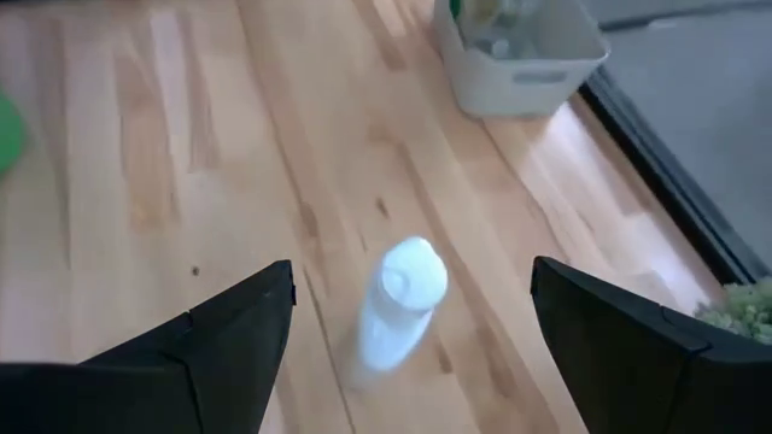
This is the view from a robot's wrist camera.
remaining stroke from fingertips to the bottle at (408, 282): 34 mm
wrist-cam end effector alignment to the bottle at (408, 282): left: 2 mm, then down: 20 mm
